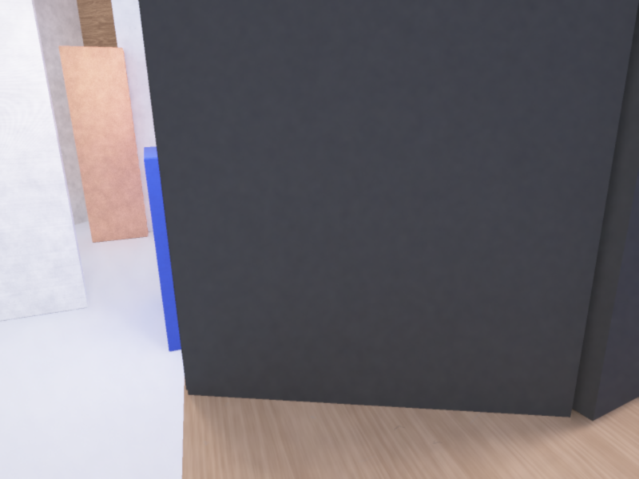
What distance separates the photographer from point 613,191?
0.221m

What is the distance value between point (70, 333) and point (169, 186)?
1750mm

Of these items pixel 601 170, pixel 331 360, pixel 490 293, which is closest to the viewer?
pixel 601 170

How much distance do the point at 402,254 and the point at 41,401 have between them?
1.447 meters

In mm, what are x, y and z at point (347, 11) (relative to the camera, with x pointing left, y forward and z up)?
(-13, 211, 110)

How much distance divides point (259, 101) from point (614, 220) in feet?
0.630

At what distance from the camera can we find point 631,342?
0.247 m

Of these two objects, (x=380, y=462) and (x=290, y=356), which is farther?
(x=290, y=356)

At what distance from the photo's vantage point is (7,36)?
158.8 centimetres

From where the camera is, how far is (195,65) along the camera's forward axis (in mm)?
226

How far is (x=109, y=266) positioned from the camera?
2463 mm

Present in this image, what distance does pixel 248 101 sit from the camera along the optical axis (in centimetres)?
22.8

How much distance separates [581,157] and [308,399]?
20.5 cm

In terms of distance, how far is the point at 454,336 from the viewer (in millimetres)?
251

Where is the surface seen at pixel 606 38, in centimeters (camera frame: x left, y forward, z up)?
(-13.2, 20.1, 9.2)

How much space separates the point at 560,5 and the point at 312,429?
24.9 centimetres

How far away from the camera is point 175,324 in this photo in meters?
1.531

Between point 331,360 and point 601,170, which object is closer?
point 601,170

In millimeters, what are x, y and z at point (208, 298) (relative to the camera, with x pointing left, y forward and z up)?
(67, 263, -35)

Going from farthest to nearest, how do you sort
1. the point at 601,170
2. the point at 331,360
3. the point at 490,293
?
the point at 331,360 → the point at 490,293 → the point at 601,170

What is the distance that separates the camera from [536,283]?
9.31 inches

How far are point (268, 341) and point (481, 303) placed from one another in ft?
0.413
